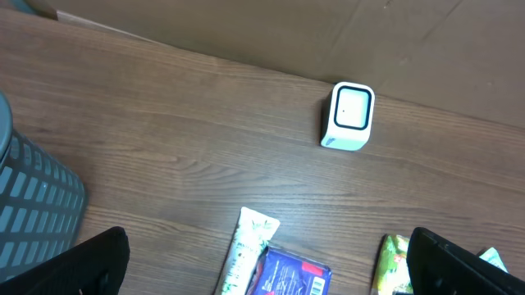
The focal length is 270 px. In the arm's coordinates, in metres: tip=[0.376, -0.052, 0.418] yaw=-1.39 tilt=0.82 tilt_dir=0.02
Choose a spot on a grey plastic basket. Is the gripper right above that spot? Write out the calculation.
Grey plastic basket: at (43, 192)
Spot straight below the gripper: (224, 243)
Offset right in the picture ≈ -0.234 m
Offset up in the picture ≈ 0.056 m
Picture right, in the arm's axes = (cos(yaw), sin(yaw)) = (cos(-1.39), sin(-1.39)) = (0.180, -0.984)
Picture up, in the arm's axes = (-sin(yaw), cos(yaw)) = (0.984, 0.180)
Move = offset right * picture right + offset up * picture up = -0.234 * (0.180, -0.984) + 0.056 * (0.984, 0.180) = (0.013, 0.240) m
Goal = tip + move = (0.376, -0.052) + (0.013, 0.240) = (0.389, 0.188) m
Distance to move = sqrt(0.013^2 + 0.240^2) = 0.240 m
Lined up (within 0.02 m)? 0.240 >= 0.02, so no
